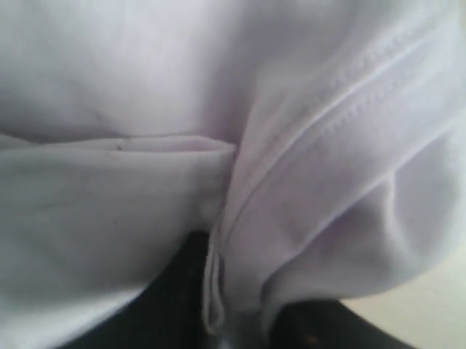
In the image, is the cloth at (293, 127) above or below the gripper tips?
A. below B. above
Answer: B. above
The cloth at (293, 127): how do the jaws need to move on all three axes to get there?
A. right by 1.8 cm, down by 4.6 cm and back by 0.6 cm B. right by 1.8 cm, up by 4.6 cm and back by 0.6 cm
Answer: B. right by 1.8 cm, up by 4.6 cm and back by 0.6 cm
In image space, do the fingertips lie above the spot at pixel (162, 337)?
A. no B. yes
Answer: B. yes
